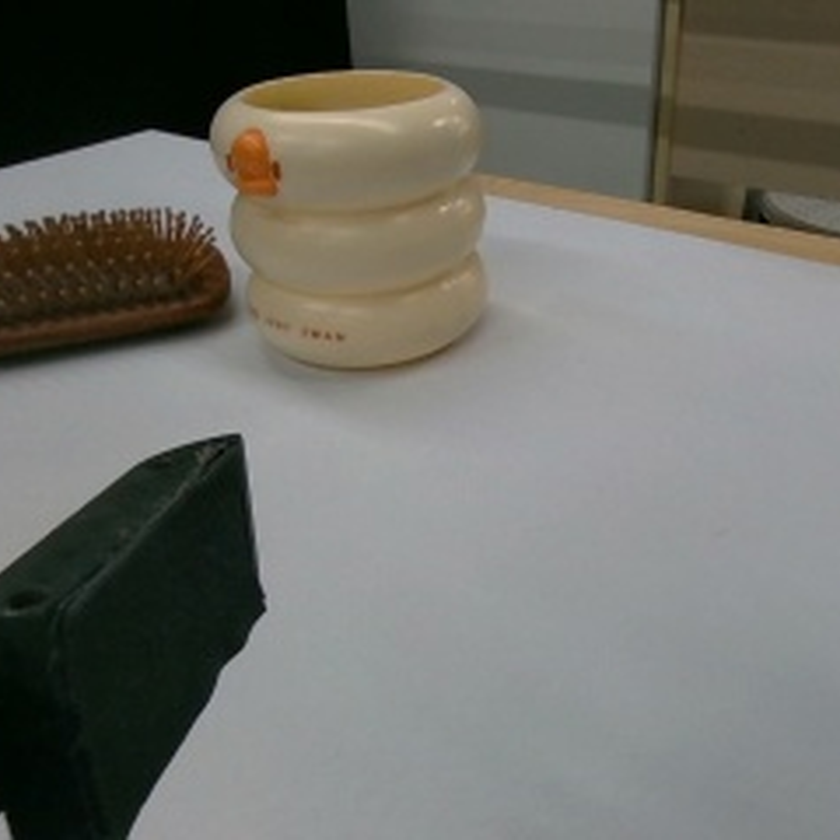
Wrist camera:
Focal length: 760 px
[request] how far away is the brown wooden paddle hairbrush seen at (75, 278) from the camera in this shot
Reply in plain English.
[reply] The camera is separated from the brown wooden paddle hairbrush seen at (75, 278) by 336 mm.
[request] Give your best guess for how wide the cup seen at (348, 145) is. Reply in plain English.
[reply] Width-wise, the cup seen at (348, 145) comes in at 97 mm.
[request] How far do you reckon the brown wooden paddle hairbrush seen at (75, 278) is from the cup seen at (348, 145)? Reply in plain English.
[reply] Straight-line distance, the brown wooden paddle hairbrush seen at (75, 278) to the cup seen at (348, 145): 163 mm.
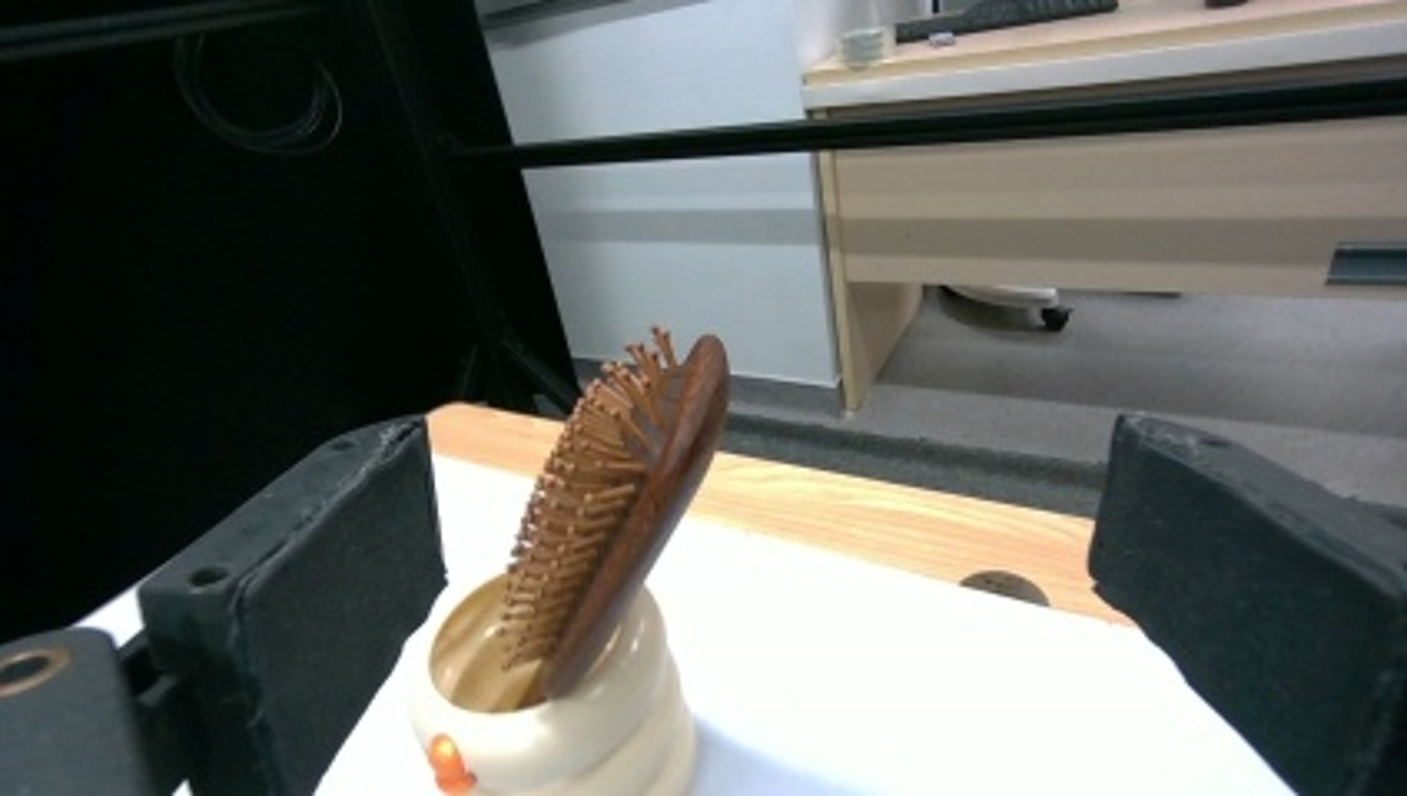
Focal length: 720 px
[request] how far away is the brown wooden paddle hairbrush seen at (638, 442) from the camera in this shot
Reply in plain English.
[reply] The camera is separated from the brown wooden paddle hairbrush seen at (638, 442) by 197 mm.
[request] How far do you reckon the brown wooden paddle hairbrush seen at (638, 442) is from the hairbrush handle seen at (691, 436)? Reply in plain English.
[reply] Straight-line distance, the brown wooden paddle hairbrush seen at (638, 442) to the hairbrush handle seen at (691, 436): 16 mm.
